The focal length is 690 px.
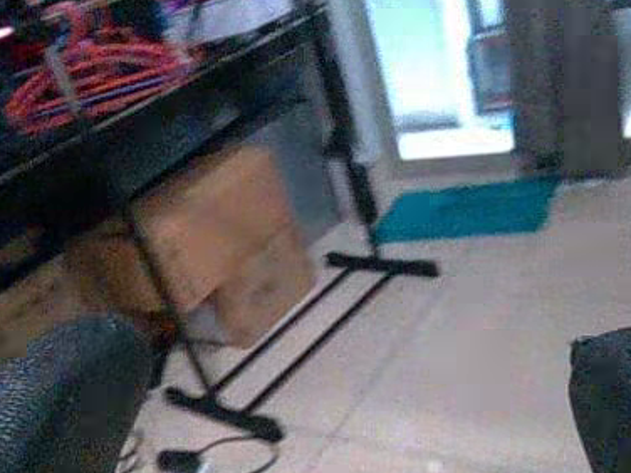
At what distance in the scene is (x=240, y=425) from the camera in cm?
140.6

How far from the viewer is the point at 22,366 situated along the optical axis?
78mm

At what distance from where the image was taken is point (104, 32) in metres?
1.236

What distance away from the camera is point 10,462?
6.3 centimetres

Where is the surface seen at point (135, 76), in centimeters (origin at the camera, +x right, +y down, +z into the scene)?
(-31.6, -27.9, 123.4)

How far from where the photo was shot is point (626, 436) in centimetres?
8.5

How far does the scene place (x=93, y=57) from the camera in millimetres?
1206

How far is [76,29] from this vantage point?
1184 millimetres

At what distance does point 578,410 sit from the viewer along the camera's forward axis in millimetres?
104

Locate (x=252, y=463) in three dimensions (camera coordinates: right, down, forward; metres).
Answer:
(-0.123, 0.447, 1.321)

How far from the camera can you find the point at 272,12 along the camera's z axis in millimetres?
1695

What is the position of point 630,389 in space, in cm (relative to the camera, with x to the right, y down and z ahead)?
(3.9, 1.9, 8.5)
